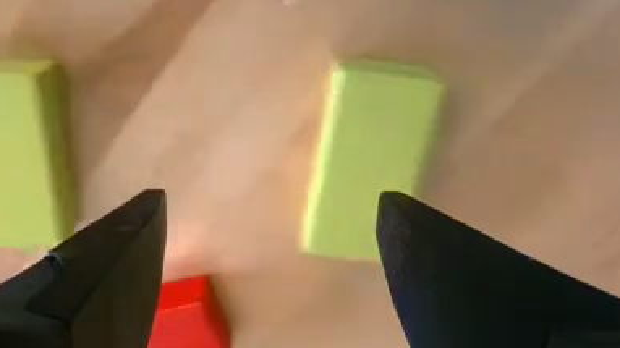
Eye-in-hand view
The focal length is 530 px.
In the camera image, which way should you move to go from the yellow-green block near column 386, row 94 toward the red block near column 188, row 347, left or right? Left
Suppose the image is rotated 180 degrees. Which of the red block near column 188, row 347 or the yellow-green block near column 386, row 94 would end up nearer the bottom edge? The yellow-green block
If a horizontal line sweeps down the photo from its top edge, which would it touch first, the yellow-green block near column 386, row 94 or the red block near column 188, row 347? The yellow-green block
Seen from the camera, in which direction would pushing the red block near column 188, row 347 sideways first bring it nearer to the yellow-green block near column 386, row 94: left or right? Right
